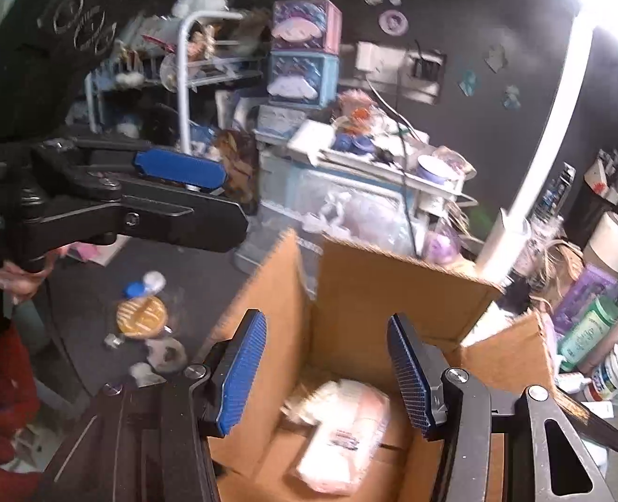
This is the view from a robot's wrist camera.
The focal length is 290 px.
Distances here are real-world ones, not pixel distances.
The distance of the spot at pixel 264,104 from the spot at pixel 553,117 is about 43 cm.
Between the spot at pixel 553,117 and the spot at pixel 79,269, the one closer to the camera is the spot at pixel 553,117.
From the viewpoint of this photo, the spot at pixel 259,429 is 19 cm away.
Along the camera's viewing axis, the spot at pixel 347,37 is 44 cm out.
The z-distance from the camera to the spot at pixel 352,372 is 28 cm.
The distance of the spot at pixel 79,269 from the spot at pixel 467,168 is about 66 cm.
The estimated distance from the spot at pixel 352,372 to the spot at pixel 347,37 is 55 cm.
